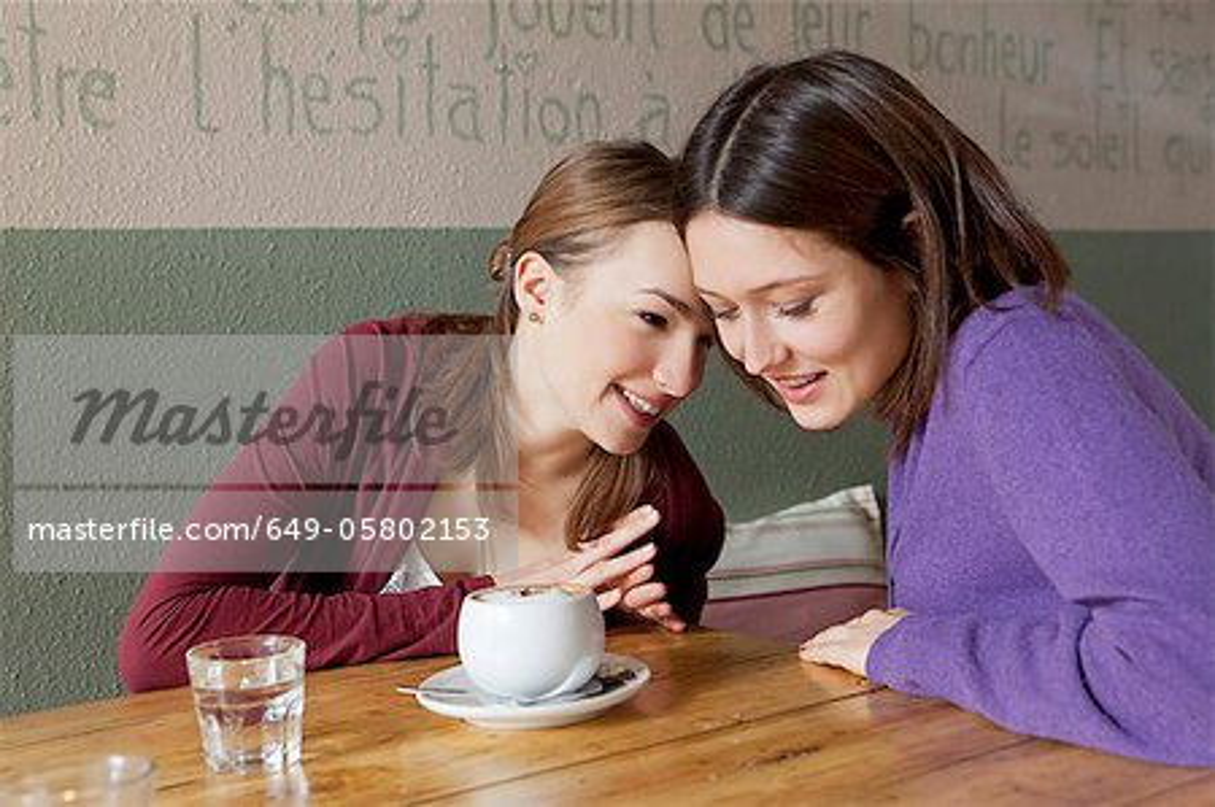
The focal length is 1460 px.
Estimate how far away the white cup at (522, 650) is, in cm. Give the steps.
Edge pixels: (457, 642), (605, 642)
Actual span ~ 10.1 cm
Span in the image = 605 - 457 = 148 px
Distance from the camera = focal length * actual span / span in the image = 1460 * 10.1 / 148 = 99.6 cm
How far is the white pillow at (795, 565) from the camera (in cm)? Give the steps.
Edge pixels: (704, 609), (885, 551)
Actual span ~ 27.9 cm
Span in the image = sqrt((885 - 704)**2 + (609 - 551)**2) = 190 px
Distance from the camera = focal length * actual span / span in the image = 1460 * 27.9 / 190 = 214.4 cm
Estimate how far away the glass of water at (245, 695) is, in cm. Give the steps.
Edge pixels: (244, 635), (244, 772)
Actual span ~ 8.6 cm
Span in the image = 772 - 635 = 137 px
Distance from the camera = focal length * actual span / span in the image = 1460 * 8.6 / 137 = 91.6 cm
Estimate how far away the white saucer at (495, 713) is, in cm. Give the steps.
Edge pixels: (399, 691), (651, 671)
Actual span ~ 17.1 cm
Span in the image = sqrt((651 - 399)**2 + (691 - 671)**2) = 253 px
Distance from the camera = focal length * actual span / span in the image = 1460 * 17.1 / 253 = 98.7 cm
